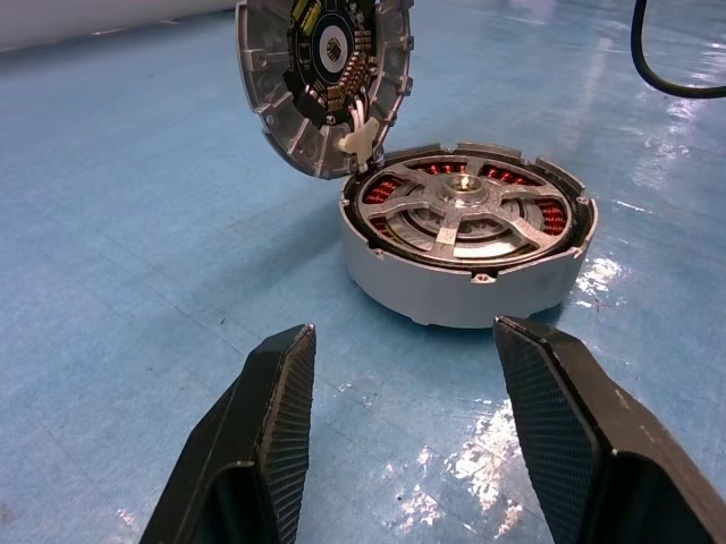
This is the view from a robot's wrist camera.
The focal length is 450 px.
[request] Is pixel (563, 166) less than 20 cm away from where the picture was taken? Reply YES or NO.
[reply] NO
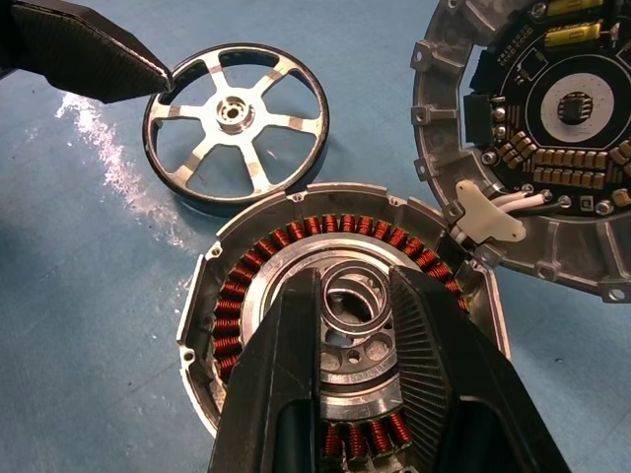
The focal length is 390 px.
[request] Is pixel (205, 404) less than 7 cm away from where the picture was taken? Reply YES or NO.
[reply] NO
